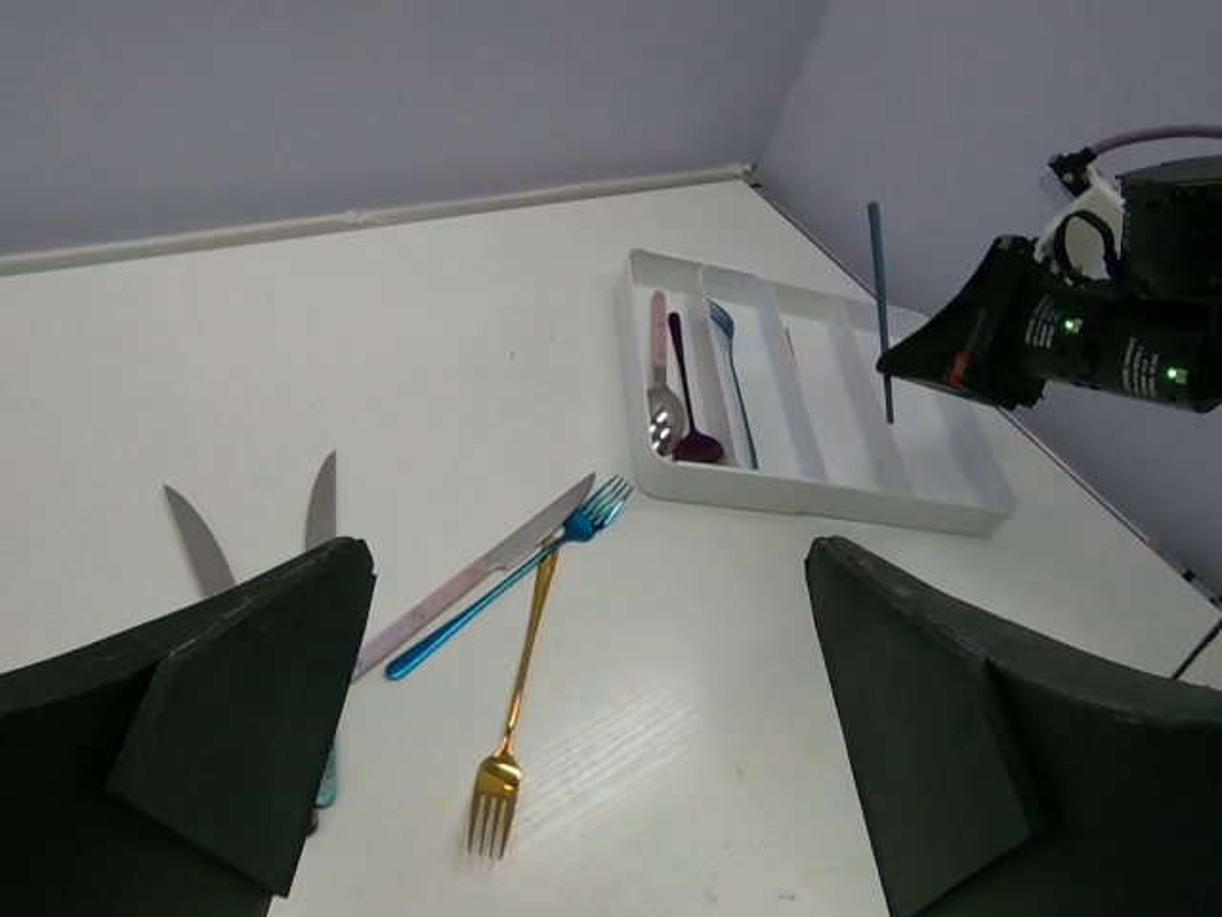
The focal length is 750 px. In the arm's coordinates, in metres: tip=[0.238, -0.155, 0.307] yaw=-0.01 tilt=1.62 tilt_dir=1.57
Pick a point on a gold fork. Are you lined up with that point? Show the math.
Gold fork: at (499, 778)
Going straight down, the gripper lands at: (448, 894)
Offset right in the picture ≈ 0.019 m
Offset up in the picture ≈ 0.057 m
Picture right, in the arm's axes = (cos(yaw), sin(yaw)) = (cos(-0.01), sin(-0.01)) = (1.000, -0.010)
Picture up, in the arm's axes = (-sin(yaw), cos(yaw)) = (0.010, 1.000)
Move = offset right × picture right + offset up × picture up = 0.019 × (1.000, -0.010) + 0.057 × (0.010, 1.000) = (0.020, 0.057) m
Goal = tip + move = (0.238, -0.155) + (0.020, 0.057) = (0.258, -0.098) m
Length of the move = √(0.020² + 0.057²) = 0.060 m
Lined up (within 0.02 m)? 0.060 ≥ 0.02, so no
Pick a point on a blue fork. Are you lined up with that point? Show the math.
Blue fork: at (596, 514)
Going straight down, the gripper lands at: (448, 894)
Offset right in the picture ≈ 0.070 m
Offset up in the picture ≈ 0.245 m
Picture right, in the arm's axes = (cos(yaw), sin(yaw)) = (cos(-0.01), sin(-0.01)) = (1.000, -0.010)
Picture up, in the arm's axes = (-sin(yaw), cos(yaw)) = (0.010, 1.000)
Move = offset right × picture right + offset up × picture up = 0.070 × (1.000, -0.010) + 0.245 × (0.010, 1.000) = (0.072, 0.244) m
Goal = tip + move = (0.238, -0.155) + (0.072, 0.244) = (0.310, 0.089) m
Length of the move = √(0.072² + 0.244²) = 0.254 m
Lined up (within 0.02 m)? 0.254 ≥ 0.02, so no
